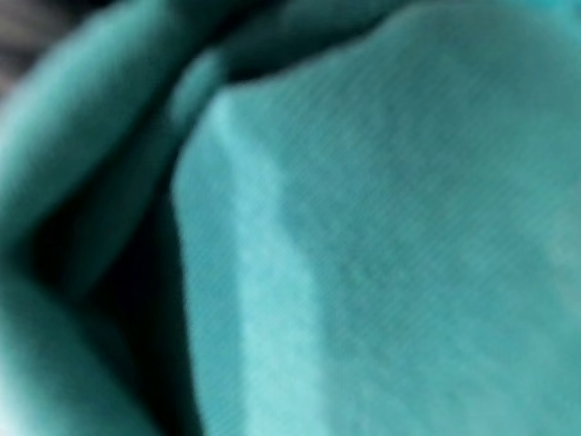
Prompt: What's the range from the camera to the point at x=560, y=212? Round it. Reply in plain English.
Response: The point at x=560, y=212 has a depth from the camera of 5 cm.

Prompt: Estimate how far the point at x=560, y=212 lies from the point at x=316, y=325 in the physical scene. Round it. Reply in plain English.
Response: A string stretched from the point at x=316, y=325 to the point at x=560, y=212 would measure 5 cm.

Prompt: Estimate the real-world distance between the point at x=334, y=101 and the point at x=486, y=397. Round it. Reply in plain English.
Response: The Euclidean distance from the point at x=334, y=101 to the point at x=486, y=397 measures 6 cm.

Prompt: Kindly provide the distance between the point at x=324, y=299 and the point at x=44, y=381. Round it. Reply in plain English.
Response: The point at x=324, y=299 and the point at x=44, y=381 are 4 cm apart.

